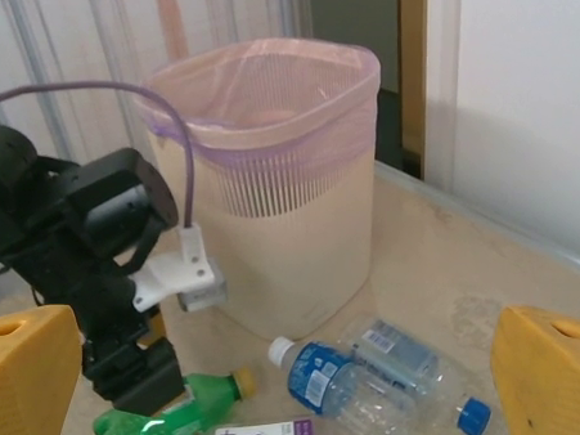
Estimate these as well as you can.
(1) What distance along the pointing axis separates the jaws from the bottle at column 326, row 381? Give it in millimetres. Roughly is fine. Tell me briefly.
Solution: That'd be 269 mm.
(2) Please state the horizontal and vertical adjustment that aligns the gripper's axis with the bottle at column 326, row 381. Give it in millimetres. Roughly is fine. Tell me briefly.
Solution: The gripper should go 40 mm right and 355 mm down.
